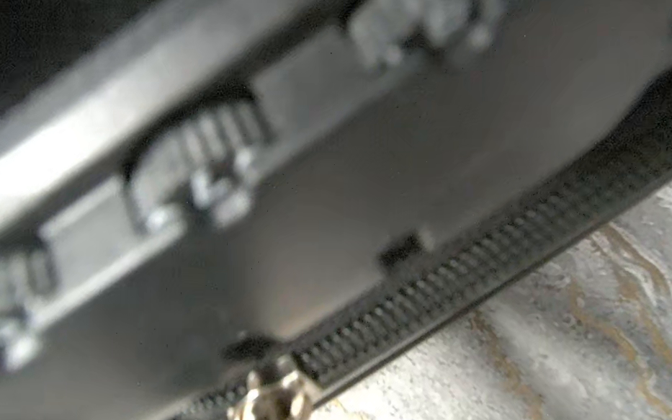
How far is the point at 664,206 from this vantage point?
0.556 feet

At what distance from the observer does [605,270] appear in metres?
0.17

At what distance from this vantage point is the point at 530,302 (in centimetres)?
17.0

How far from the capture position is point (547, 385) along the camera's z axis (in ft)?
0.53

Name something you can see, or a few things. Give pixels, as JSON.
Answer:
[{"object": "black zipper band", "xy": [504, 261]}, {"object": "lock wheels", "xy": [199, 179]}]

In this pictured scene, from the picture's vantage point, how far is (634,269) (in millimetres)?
166

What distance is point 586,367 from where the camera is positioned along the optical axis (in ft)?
0.53

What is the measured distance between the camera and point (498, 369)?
0.17 metres

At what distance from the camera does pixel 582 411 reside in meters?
0.16
